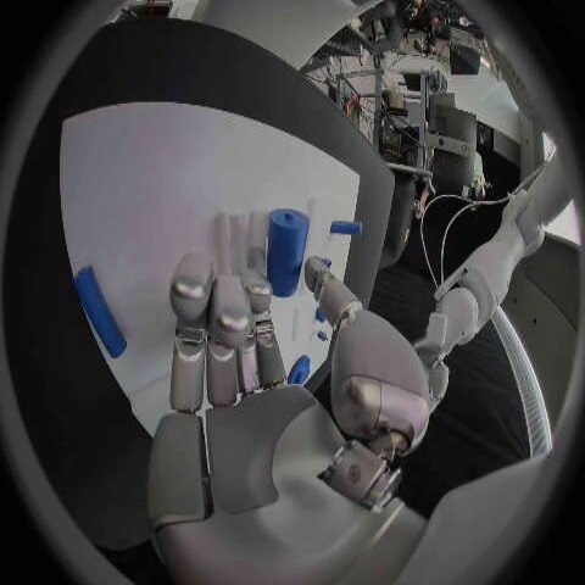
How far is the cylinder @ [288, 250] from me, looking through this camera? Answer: Estimated at 5.2 in.
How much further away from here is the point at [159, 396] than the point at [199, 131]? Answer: 1.4 in farther.
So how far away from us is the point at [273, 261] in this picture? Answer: Its depth is about 5.5 in.
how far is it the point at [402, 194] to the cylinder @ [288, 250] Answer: About 56.4 in.
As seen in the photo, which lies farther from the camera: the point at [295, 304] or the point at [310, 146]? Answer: The point at [295, 304] is further.
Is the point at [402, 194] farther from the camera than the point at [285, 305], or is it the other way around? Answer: The point at [402, 194] is more distant.
